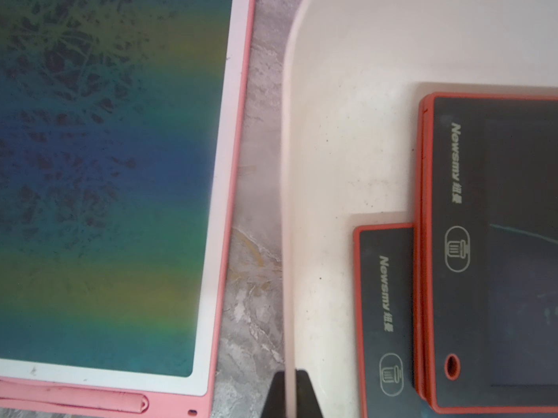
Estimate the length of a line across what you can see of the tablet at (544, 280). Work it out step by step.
Real size ≈ 14.8 cm
Opposite edges: (544, 97), (544, 411)
Size in the image = 411 − 97 = 314 px
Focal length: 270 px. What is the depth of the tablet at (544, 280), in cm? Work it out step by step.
Depth = focal length × real size / size in the image = 270 × 14.8 / 314 = 12.7 cm
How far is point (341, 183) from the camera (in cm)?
14.6
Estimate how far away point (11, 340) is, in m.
0.140
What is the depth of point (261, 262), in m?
0.147
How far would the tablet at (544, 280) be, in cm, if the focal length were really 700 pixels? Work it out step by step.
Depth = focal length × real size / size in the image = 700 × 14.8 / 314 = 33.0 cm
